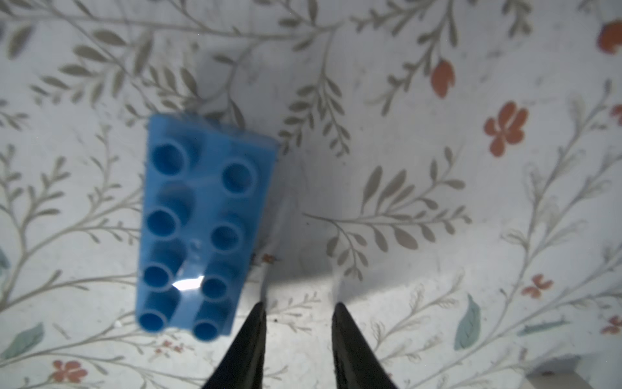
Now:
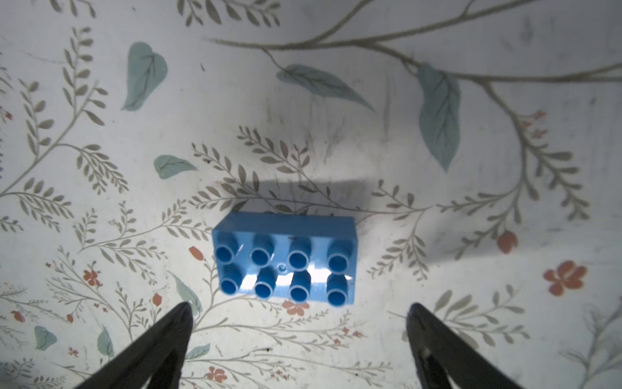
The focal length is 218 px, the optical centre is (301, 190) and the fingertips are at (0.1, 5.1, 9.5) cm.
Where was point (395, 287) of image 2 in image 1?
[309, 172]
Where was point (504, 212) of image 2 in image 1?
[437, 27]
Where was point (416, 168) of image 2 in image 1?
out of view
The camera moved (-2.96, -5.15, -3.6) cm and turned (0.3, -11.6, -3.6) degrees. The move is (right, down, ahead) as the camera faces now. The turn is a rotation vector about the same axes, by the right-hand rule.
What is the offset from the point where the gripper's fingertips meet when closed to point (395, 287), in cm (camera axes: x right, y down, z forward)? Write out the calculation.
Match in image 1: (309, 172)
Lens distortion: small
With the camera's turn undone = (309, 172) rotated by (-0.3, 11.6, 3.6) degrees = (355, 175)
Shift in y = 175 - 287 = -112 px
Pixels from centre = 175 - 190 = -15 px
Depth = (focal length × move down - pixels from centre × move ahead) / shift = (218 × (-5.15) - (-15) × (-3.6)) / (-112) = (-1122.7 - 54) / (-112) = -1176.7 / (-112) = 10.5 cm
Right of the camera ≈ 4.5 cm
Down from the camera ≈ 4.3 cm
Offset = (right, down, depth) - fingertips = (4.5, 4.3, 10.5) - (0.1, 5.1, 9.5) = (4.4, -0.8, 1.0) cm
Between the fingers? maybe
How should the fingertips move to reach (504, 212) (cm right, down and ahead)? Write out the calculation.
Match in image 1: (437, 27)
Lens distortion: small
With the camera's turn undone = (437, 27) rotated by (-0.3, 11.6, 3.6) degrees = (520, 12)
Shift in y = 12 - 212 = -200 px
Pixels from centre = 12 - 190 = -178 px
Depth = (focal length × move down - pixels from centre × move ahead) / shift = (218 × (-5.15) - (-178) × (-3.6)) / (-200) = (-1122.7 - 640.8) / (-200) = -1763.5 / (-200) = 8.8 cm
Right of the camera = (x - centre x) × depth / focal length = (504 - 301) × 8.8 / 218 = 8.2 cm
Down from the camera = (y - centre y) × depth / focal length = (212 - 190) × 8.8 / 218 = 0.9 cm
Offset = (right, down, depth) - fingertips = (8.2, 0.9, 8.8) - (0.1, 5.1, 9.5) = (8.1, -4.2, -0.7) cm
Between the fingers? no
